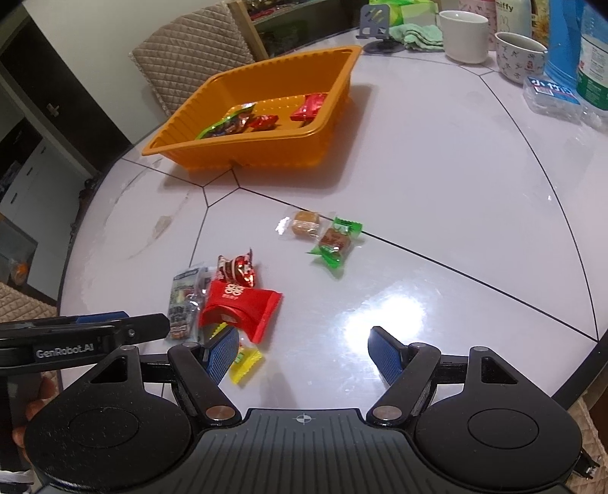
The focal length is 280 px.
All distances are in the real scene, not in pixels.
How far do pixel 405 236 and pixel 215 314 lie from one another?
168 mm

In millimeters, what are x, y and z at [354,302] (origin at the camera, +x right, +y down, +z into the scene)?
(38, 30, 212)

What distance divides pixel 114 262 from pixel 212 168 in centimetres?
19.7

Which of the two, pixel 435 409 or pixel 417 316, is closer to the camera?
pixel 435 409

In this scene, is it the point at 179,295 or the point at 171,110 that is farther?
the point at 171,110

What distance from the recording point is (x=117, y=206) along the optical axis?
420mm

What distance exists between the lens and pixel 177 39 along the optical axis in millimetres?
764

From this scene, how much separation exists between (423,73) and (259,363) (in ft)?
1.462

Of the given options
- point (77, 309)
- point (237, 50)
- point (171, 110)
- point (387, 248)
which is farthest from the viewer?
point (171, 110)

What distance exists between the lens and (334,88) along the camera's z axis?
0.250 metres

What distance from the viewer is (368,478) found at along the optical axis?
3.8 cm

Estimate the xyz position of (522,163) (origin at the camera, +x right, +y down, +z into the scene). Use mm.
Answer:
(225, -103, 216)

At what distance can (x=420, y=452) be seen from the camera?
0.145 ft

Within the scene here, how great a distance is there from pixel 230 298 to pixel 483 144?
29.5cm

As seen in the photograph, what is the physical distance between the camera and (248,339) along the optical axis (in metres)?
0.224

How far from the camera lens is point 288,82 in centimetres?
37.1

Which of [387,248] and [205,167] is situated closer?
[387,248]

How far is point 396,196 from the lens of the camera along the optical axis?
9.68 inches

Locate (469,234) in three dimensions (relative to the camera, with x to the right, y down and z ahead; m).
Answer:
(0.136, -0.023, 0.205)

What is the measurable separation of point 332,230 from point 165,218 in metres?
0.238

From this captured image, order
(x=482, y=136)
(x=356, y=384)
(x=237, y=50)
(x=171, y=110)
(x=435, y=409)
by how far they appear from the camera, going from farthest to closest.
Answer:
1. (x=171, y=110)
2. (x=237, y=50)
3. (x=482, y=136)
4. (x=356, y=384)
5. (x=435, y=409)

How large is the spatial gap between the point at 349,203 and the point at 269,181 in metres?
0.101

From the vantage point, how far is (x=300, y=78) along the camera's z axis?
360mm
